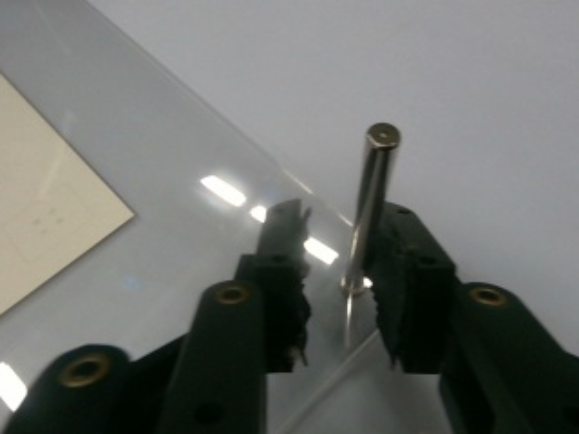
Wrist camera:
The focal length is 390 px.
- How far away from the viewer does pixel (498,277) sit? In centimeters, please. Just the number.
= 12.5
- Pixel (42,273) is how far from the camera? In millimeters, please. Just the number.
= 137
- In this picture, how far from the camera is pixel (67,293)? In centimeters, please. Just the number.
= 13.2
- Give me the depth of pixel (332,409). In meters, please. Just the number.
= 0.108
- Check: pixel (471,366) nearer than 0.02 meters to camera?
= No
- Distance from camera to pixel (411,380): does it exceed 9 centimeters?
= Yes
